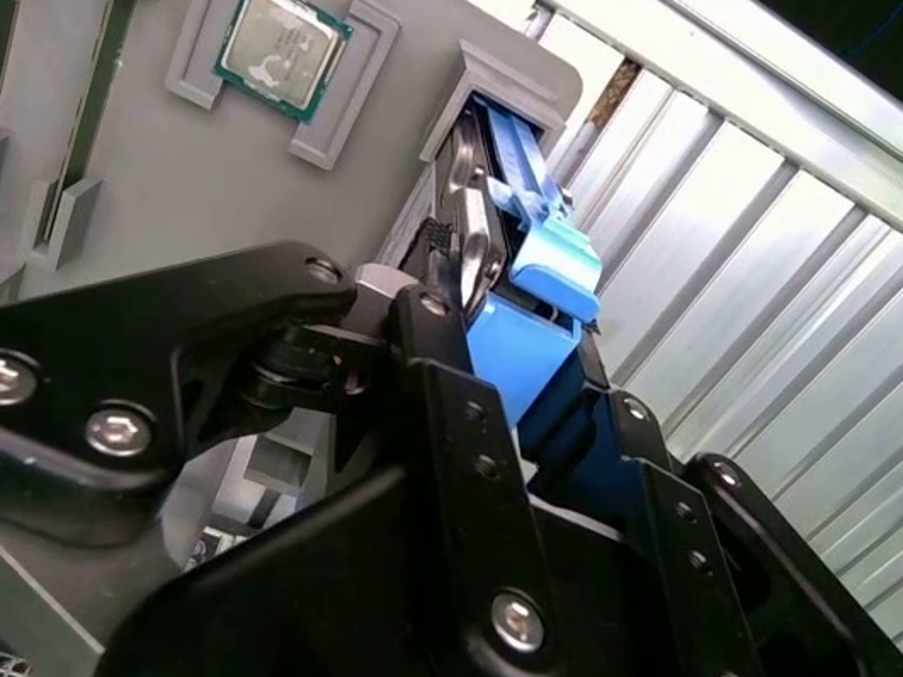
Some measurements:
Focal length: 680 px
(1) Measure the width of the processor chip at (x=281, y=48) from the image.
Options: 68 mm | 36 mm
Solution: 36 mm
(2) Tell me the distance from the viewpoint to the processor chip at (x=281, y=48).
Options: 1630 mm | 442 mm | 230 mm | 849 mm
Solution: 230 mm
